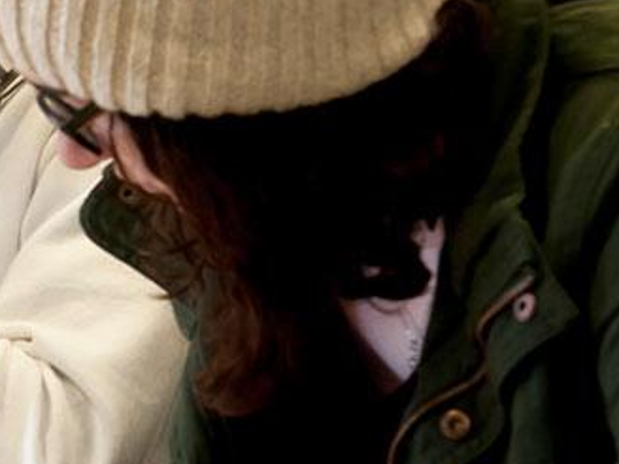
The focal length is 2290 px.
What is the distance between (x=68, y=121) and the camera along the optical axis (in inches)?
36.9

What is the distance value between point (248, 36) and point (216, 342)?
9.1 inches

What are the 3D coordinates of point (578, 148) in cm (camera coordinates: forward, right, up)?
(90, 10, 3)

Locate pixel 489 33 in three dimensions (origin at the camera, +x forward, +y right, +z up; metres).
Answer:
(0.93, 0.07, 0.08)

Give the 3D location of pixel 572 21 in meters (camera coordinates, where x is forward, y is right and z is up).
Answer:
(0.96, 0.11, 0.09)

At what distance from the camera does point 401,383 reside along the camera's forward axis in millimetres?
1063

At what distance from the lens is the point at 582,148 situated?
0.90 m

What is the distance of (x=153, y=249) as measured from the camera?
1.08m

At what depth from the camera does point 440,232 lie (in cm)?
97

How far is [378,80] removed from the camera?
896 mm

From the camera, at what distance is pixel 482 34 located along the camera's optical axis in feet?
3.02

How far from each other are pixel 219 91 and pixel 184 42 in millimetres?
24

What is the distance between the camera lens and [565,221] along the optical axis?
0.90 metres

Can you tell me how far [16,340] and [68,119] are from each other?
444 mm

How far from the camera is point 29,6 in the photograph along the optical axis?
0.87 m
